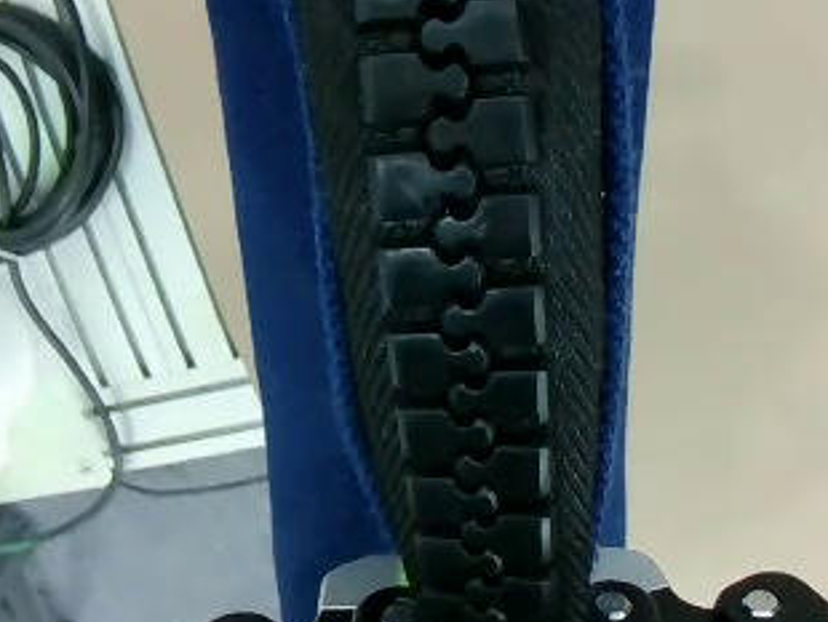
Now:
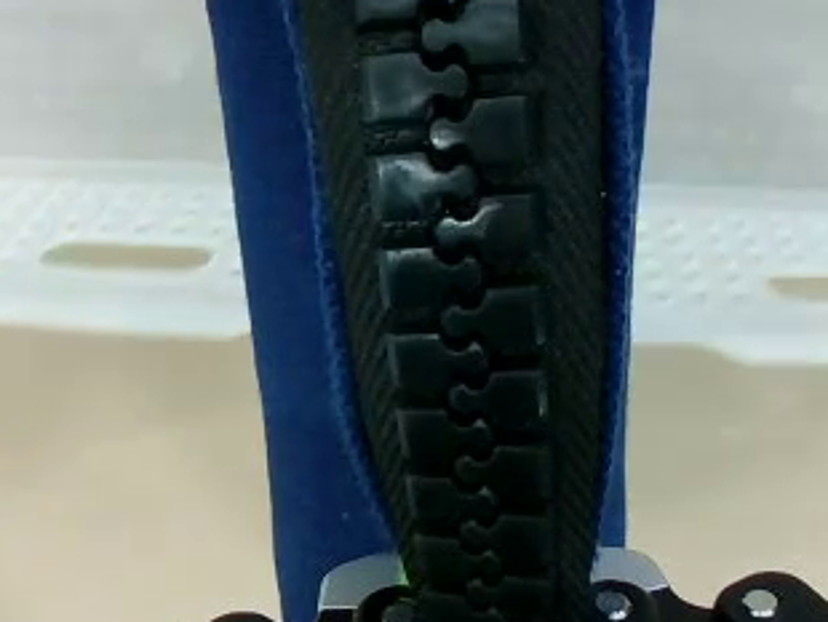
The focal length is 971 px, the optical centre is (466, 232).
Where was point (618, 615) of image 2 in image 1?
on the gripper
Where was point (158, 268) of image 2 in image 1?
out of view
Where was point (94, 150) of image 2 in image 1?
out of view
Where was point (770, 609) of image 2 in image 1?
on the gripper
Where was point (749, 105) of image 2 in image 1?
out of view
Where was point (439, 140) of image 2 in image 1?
moved
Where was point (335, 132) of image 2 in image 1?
on the gripper
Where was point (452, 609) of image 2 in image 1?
on the gripper
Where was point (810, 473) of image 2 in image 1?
out of view
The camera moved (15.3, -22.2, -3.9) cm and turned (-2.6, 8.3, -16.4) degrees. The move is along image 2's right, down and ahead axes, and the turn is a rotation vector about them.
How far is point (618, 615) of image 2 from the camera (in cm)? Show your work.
Match in image 1: it moves with the camera, so can't triangulate
Estimated depth: about 10.2 cm
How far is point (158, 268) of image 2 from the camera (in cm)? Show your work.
Match in image 1: out of view, so can't triangulate
Estimated depth: about 26.3 cm
